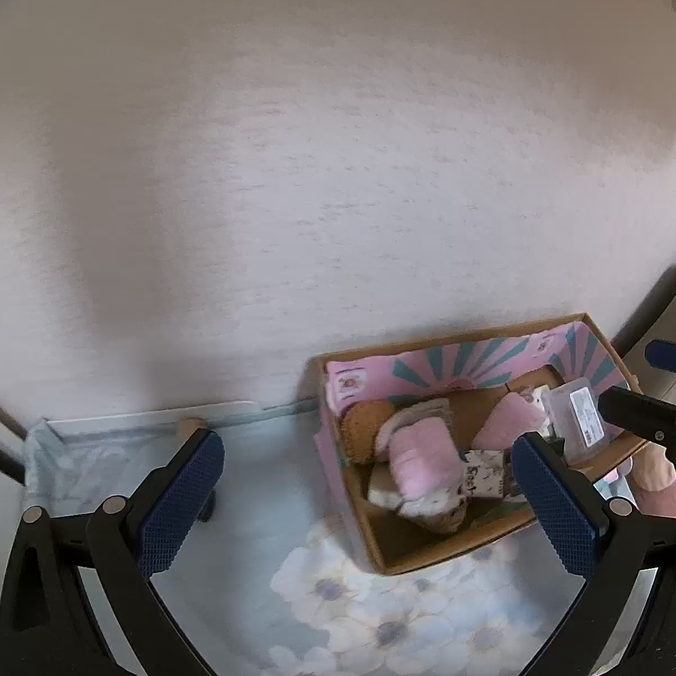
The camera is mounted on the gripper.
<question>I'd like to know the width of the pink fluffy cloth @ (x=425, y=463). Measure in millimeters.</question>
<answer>59 millimeters.</answer>
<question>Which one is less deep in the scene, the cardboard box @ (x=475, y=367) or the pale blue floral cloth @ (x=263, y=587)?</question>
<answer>The pale blue floral cloth.</answer>
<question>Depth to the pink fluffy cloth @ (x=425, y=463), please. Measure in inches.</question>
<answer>10.8 inches.</answer>
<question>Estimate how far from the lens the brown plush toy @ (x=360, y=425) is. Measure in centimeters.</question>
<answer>31.7 centimeters.</answer>
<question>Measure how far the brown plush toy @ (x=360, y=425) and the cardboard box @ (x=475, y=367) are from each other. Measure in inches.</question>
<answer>5.0 inches.</answer>
